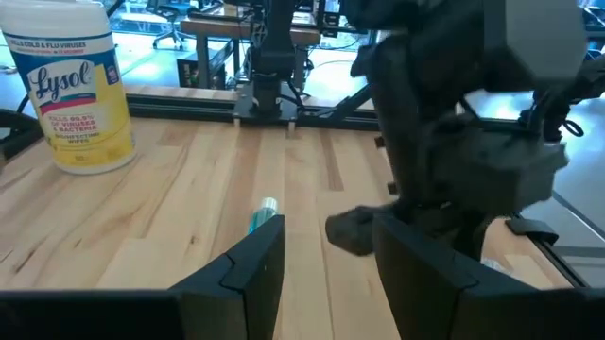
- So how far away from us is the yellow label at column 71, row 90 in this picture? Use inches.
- ~14.3 inches
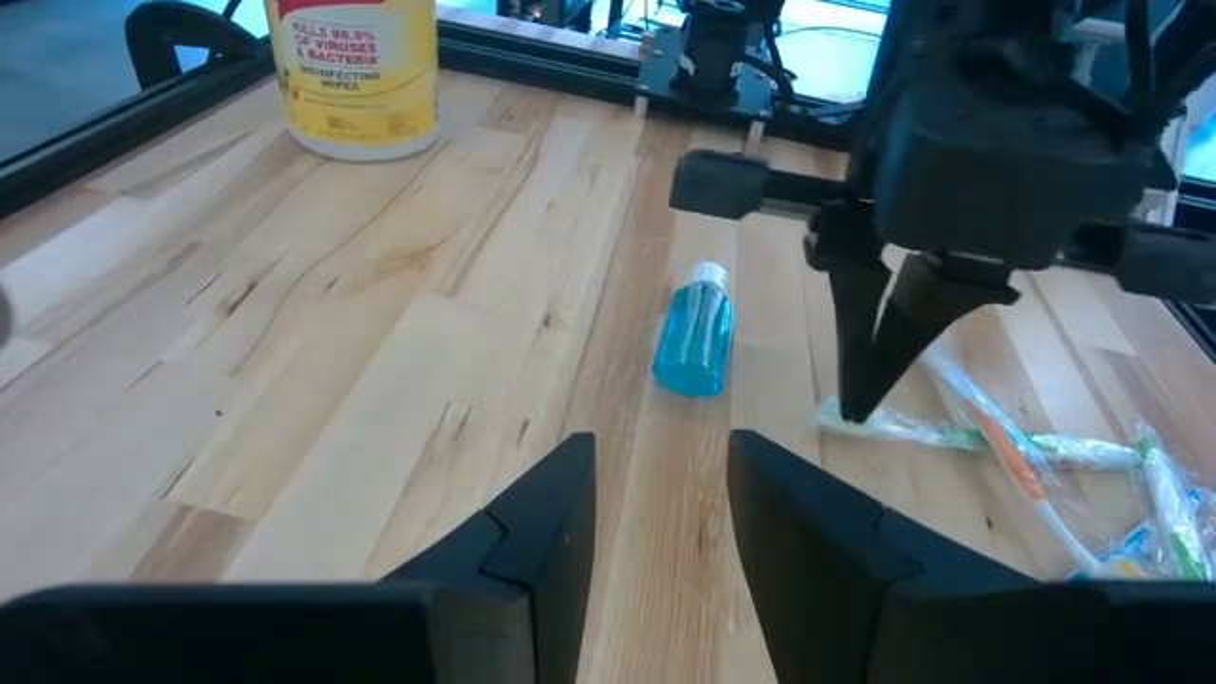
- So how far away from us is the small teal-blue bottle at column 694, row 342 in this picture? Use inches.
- ~12.2 inches
